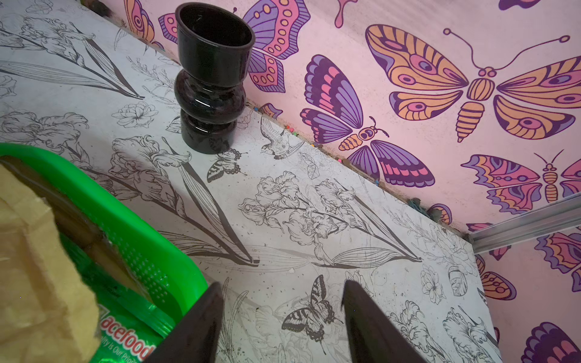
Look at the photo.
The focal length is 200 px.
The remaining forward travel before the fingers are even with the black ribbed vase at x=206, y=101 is 23.5 cm.
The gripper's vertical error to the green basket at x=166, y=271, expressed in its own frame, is 6.0 cm down.
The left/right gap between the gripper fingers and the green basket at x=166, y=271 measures 10.5 cm left.
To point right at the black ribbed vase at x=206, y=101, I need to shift 11.2 cm left and 5.0 cm up.
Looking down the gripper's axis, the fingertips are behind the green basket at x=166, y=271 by 6.2 cm.
